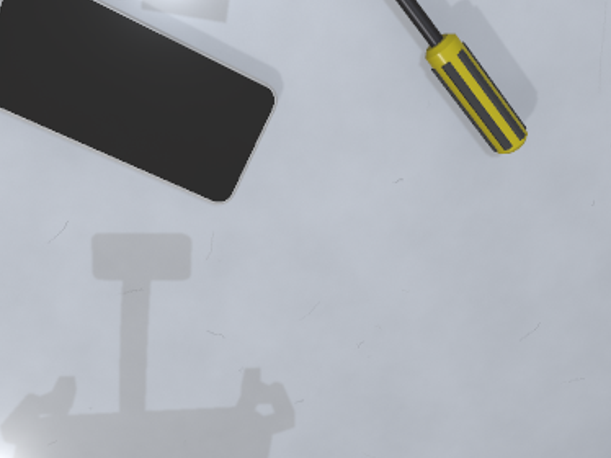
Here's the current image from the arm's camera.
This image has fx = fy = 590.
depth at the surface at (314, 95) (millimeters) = 348
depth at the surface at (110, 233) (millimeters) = 344
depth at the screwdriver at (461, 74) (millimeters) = 343
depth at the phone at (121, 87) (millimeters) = 315
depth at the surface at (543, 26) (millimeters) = 365
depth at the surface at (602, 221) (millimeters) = 411
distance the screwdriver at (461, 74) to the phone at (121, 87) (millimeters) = 185
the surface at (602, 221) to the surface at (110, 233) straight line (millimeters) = 313
